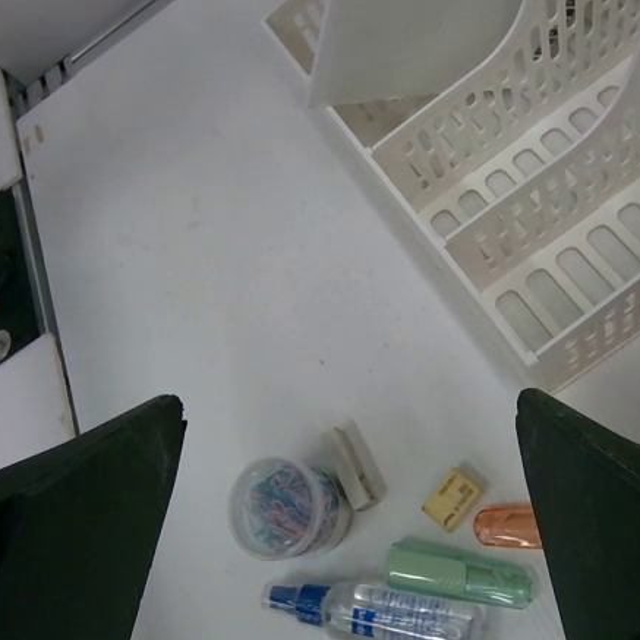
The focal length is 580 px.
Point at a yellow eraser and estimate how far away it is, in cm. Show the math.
Pixel: (459, 494)
Endpoints: (436, 520), (469, 479)
Size in pixels = √((469 − 436)² + (520 − 479)²) = 53 px
Actual size ≈ 3.1 cm
Distance from the camera = focal length × actual size / size in pixels = 580 × 3.1 / 53 = 33.9 cm
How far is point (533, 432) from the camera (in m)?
0.135
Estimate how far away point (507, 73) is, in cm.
35.1
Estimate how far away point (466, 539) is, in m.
0.343
